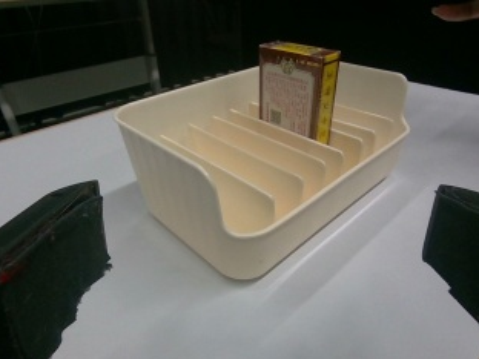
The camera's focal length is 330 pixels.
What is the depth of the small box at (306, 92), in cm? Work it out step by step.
Physical span ≈ 6.5 cm
Endpoints: (259, 87), (334, 96)
Span in pixels = √((334 - 259)² + (96 - 87)²) = 76 px
Depth = focal length · physical span / span in pixels = 330 · 6.5 / 76 = 28.2 cm
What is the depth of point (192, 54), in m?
2.065
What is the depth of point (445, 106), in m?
0.477
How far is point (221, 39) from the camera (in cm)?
193.4
